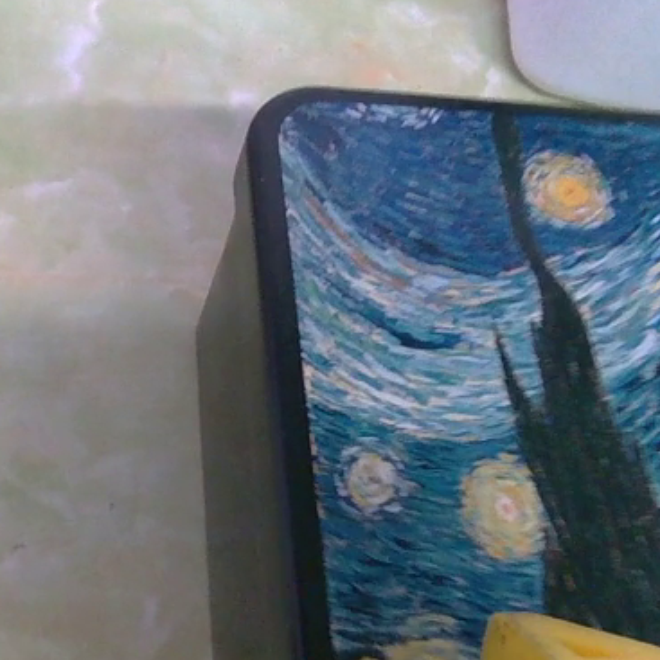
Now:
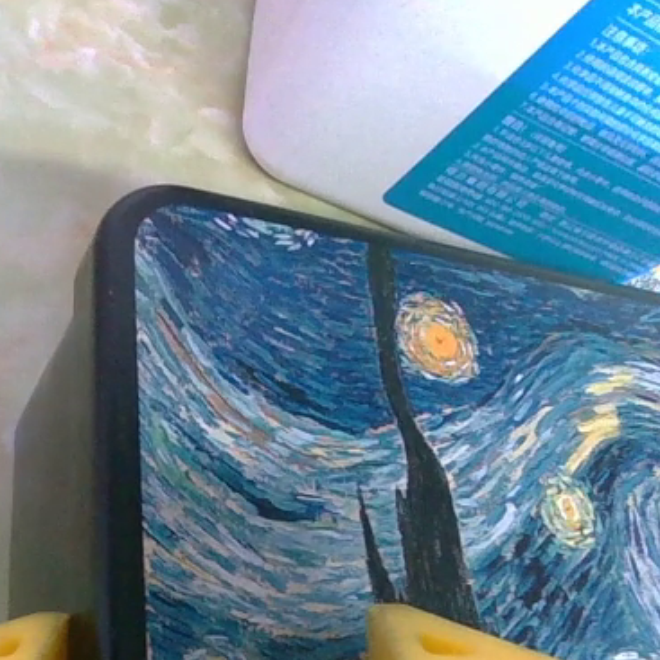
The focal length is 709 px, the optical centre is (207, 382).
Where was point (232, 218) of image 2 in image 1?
moved
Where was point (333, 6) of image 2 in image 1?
out of view
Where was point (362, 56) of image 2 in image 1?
out of view
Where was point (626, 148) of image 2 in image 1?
out of view
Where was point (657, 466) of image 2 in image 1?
out of view
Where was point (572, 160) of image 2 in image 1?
out of view
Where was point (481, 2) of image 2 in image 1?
out of view
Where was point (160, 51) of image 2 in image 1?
out of view
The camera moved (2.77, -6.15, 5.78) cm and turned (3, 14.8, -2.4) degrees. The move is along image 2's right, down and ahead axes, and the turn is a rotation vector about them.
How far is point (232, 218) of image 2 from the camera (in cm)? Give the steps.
Same point in image 1: it moved, so can't triangulate
Depth by eye ≈ 11.9 cm
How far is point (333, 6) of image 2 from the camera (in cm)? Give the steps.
Same point in image 1: out of view, so can't triangulate
Depth by eye ≈ 18.9 cm
